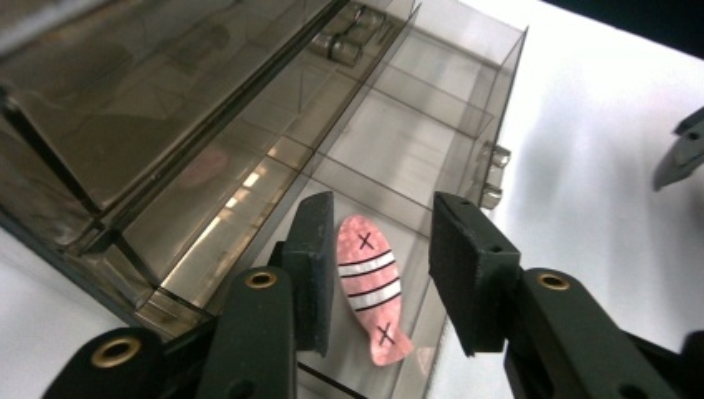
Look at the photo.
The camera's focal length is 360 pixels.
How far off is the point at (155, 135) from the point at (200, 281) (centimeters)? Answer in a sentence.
In the real scene, the point at (200, 281) and the point at (155, 135) are separated by 7.9 centimeters, point to point.

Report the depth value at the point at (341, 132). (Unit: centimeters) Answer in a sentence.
The point at (341, 132) lies at roughly 17.9 centimeters from the camera.

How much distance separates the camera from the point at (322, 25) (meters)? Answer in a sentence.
The z-distance from the camera to the point at (322, 25) is 0.116 meters.

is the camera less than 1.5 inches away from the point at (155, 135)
nope

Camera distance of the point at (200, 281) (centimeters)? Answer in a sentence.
In this image, the depth of the point at (200, 281) is roughly 12.8 centimeters.

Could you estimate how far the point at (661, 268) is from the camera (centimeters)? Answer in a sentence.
The distance between the lens and the point at (661, 268) is 17.0 centimeters.

